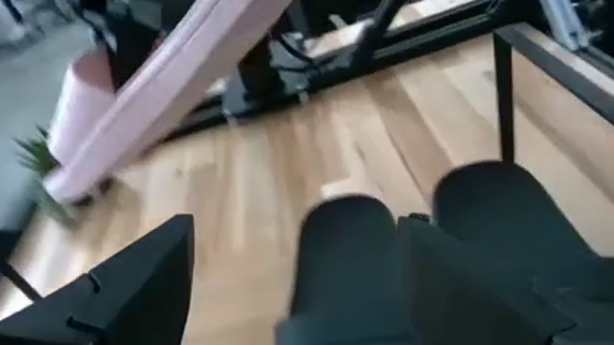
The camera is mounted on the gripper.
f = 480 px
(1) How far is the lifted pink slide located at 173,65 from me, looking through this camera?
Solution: about 253 millimeters
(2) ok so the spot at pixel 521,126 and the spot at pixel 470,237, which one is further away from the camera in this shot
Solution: the spot at pixel 521,126
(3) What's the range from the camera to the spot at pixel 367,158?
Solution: about 538 millimeters
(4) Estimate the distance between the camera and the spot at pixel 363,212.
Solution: about 356 millimeters
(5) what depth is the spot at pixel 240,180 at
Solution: about 578 millimeters
